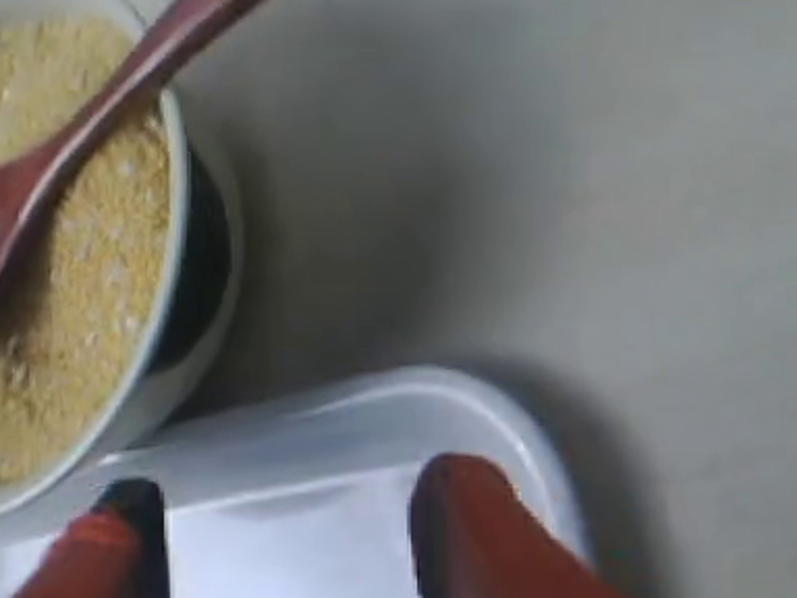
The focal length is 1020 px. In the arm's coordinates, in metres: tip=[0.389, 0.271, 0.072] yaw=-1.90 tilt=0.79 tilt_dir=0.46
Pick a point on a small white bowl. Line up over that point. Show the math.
Small white bowl: at (189, 318)
Going straight down, the gripper lands at: (561, 525)
Offset right in the picture ≈ -0.063 m
Offset up in the picture ≈ 0.039 m
Picture right, in the arm's axes = (cos(yaw), sin(yaw)) = (cos(-1.90), sin(-1.90)) = (-0.323, -0.946)
Picture up, in the arm's axes = (-sin(yaw), cos(yaw)) = (0.946, -0.323)
Move = offset right * picture right + offset up * picture up = -0.063 * (-0.323, -0.946) + 0.039 * (0.946, -0.323) = (0.057, 0.047) m
New position = tip + move = (0.389, 0.271) + (0.057, 0.047) = (0.446, 0.318) m
Distance to move = sqrt(0.057^2 + 0.047^2) = 0.074 m
Lined up to begin with (within 0.02 m)? 0.074 >= 0.02, so no
